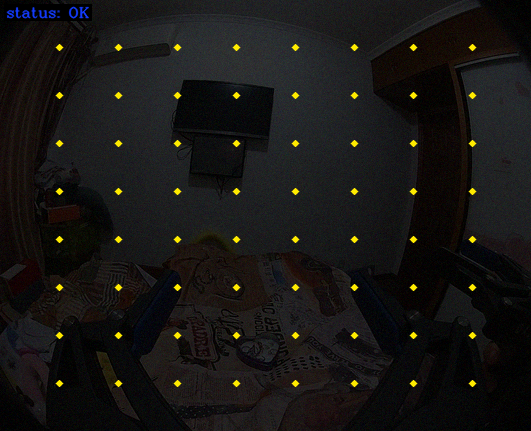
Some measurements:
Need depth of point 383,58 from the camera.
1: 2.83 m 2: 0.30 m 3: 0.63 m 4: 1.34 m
4
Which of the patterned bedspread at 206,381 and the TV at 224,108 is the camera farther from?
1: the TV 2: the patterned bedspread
1
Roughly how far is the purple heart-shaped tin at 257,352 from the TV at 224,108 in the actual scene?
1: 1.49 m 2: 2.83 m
1
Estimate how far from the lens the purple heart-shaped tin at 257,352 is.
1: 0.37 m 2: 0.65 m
1
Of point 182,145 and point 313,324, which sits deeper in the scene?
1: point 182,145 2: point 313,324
1
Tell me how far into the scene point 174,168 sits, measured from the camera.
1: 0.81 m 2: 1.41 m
2
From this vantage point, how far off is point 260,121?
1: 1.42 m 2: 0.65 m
1
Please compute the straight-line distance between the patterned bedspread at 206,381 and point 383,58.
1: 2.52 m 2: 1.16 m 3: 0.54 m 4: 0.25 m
1
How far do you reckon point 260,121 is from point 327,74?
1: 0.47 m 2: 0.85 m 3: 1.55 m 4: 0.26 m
2
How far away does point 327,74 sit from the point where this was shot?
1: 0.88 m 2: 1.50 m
2
